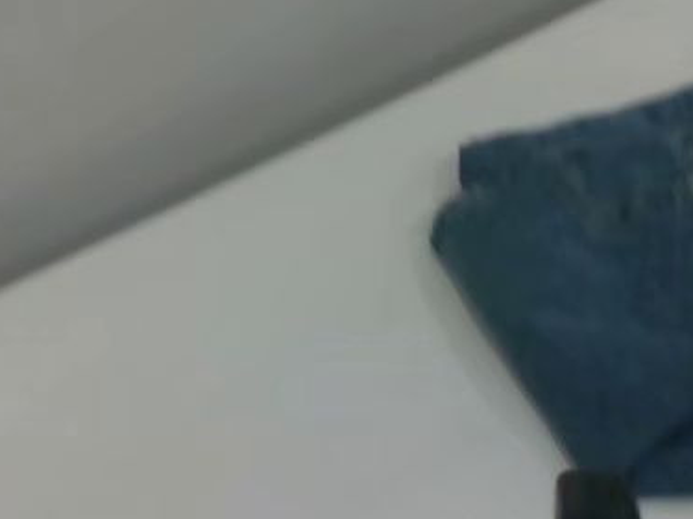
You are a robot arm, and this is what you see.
Input: Calculate the distance from the point at (516, 211) to the pants at (692, 290).
Output: 128 millimeters
Input: farther from camera: the point at (653, 495) than the point at (117, 21)?
Output: no
Input: Would the point at (618, 473) be more than 450 millimeters from the camera in this shot?
Output: yes
Input: What depth does the camera see the pants at (692, 290) at?
Output: 694 millimeters
